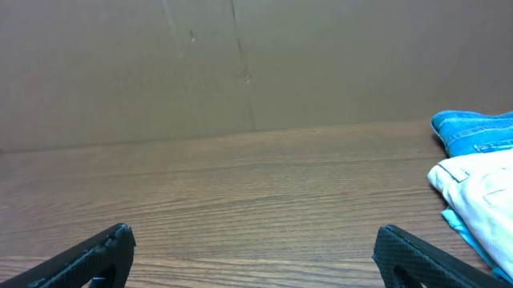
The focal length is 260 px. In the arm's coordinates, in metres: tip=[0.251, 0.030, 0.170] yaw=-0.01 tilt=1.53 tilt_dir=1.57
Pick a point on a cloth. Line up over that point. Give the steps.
Cloth: pixel (470, 178)
Spot straight below the gripper: below the picture
Error right in the picture ≈ 0.232 m
Error up in the picture ≈ 0.180 m
Picture right, in the arm's axes = (cos(yaw), sin(yaw)) = (cos(-0.01), sin(-0.01)) = (1.000, -0.010)
Picture up, in the arm's axes = (-sin(yaw), cos(yaw)) = (0.010, 1.000)
Move = error right × picture right + error up × picture up = 0.232 × (1.000, -0.010) + 0.180 × (0.010, 1.000) = (0.234, 0.178) m
Goal = tip + move = (0.251, 0.030) + (0.234, 0.178) = (0.485, 0.208) m
Length of the move = √(0.234² + 0.178²) = 0.294 m
Lined up before the move (within 0.02 m)? 0.294 ≥ 0.02, so no
